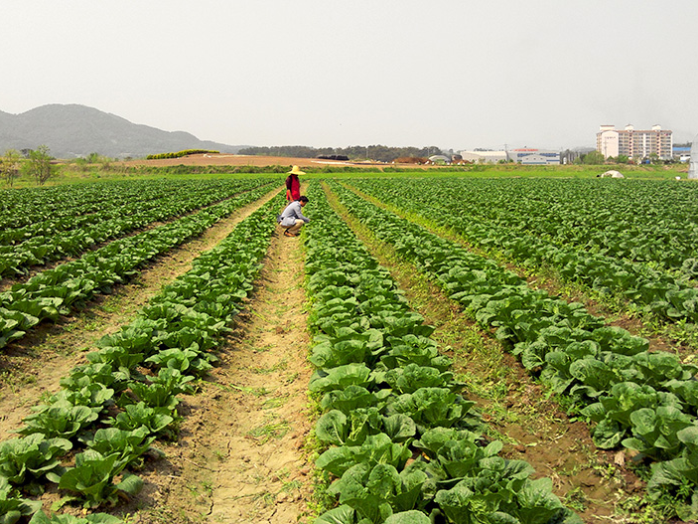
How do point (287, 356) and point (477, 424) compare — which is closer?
point (477, 424)

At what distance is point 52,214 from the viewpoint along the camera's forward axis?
822 inches

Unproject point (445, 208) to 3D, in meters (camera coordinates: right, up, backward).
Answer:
(4.97, 2.77, -24.51)

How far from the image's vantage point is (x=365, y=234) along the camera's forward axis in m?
17.8

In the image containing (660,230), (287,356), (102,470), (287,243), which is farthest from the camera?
(287,243)

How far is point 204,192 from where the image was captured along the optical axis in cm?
3522

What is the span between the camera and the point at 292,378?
6221mm

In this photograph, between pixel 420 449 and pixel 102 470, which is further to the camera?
pixel 420 449

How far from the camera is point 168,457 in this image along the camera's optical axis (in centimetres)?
424

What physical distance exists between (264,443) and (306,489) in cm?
95

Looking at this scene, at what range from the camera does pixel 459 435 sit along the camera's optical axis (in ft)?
12.4

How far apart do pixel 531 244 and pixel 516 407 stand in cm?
798

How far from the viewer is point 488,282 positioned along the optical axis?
7959 millimetres

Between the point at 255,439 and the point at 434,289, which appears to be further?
the point at 434,289

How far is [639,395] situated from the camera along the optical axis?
4021 millimetres

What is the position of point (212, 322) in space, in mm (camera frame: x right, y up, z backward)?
(-2004, -891, -6906)

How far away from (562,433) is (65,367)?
622 centimetres

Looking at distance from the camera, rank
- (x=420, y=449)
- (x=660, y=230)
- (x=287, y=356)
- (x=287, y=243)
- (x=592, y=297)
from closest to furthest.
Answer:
1. (x=420, y=449)
2. (x=287, y=356)
3. (x=592, y=297)
4. (x=660, y=230)
5. (x=287, y=243)

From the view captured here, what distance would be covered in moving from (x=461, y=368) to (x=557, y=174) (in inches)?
3086

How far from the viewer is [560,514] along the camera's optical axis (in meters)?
3.10

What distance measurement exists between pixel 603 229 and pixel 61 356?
53.6 ft

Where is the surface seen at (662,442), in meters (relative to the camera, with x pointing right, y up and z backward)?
(2.35, -1.36, -3.59)

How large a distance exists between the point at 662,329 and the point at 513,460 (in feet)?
17.2
